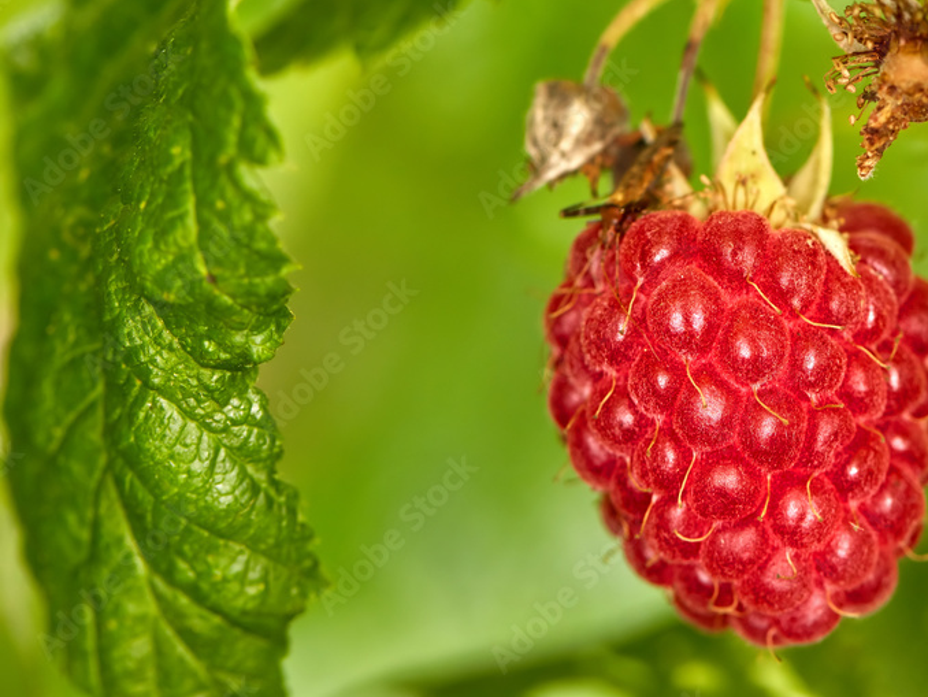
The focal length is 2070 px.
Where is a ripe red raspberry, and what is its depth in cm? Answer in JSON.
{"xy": [754, 408], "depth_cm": 9.7}
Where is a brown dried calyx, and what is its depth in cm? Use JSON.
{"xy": [910, 47], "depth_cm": 9.1}
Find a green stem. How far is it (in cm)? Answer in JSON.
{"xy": [652, 4], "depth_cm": 10.1}
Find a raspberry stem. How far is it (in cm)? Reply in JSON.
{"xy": [701, 30], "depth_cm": 9.9}
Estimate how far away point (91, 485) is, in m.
0.104
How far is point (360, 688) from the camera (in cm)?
15.5
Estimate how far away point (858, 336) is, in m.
0.098
